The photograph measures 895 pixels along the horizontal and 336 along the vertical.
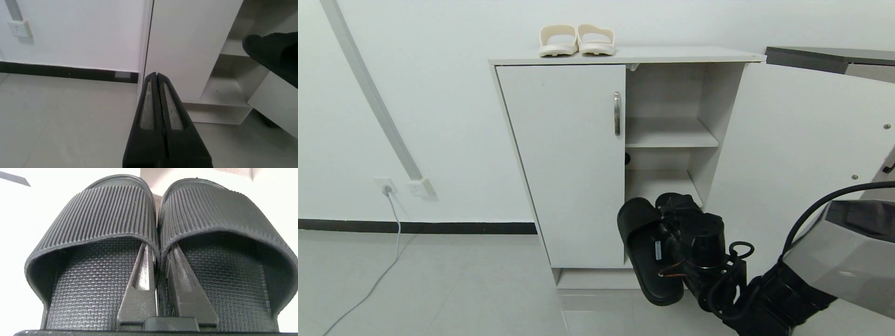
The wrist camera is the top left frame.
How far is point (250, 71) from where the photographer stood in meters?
0.671

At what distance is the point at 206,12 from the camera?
436mm

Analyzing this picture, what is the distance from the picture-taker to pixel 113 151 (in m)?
0.582

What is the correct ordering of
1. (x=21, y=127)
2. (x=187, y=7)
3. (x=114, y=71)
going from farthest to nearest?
1. (x=114, y=71)
2. (x=21, y=127)
3. (x=187, y=7)

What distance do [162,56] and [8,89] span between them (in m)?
0.708

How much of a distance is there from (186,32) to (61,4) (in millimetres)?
497

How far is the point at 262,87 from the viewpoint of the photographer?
0.602 m

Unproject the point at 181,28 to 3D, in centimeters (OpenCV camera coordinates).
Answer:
(8.9, -15.3, 45.8)

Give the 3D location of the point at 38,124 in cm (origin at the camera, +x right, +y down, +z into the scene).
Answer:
(-42.8, 15.5, 61.2)

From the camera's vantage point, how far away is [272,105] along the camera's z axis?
57.4 centimetres

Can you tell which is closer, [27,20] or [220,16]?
[220,16]

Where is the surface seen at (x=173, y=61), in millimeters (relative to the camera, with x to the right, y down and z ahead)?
(75, -71, 522)

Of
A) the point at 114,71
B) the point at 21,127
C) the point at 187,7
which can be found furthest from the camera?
the point at 114,71

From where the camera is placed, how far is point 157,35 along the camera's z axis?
1.517 ft

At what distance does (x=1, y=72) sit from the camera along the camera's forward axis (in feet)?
2.510

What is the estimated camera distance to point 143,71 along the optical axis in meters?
0.545

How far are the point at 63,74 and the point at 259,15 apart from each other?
890 millimetres

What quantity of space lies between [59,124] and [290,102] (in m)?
0.806

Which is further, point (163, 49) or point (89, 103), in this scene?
point (89, 103)

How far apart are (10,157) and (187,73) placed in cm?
65.1

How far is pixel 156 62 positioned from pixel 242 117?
49.3cm

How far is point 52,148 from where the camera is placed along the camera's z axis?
1.822 feet

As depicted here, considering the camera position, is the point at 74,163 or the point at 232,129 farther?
the point at 232,129
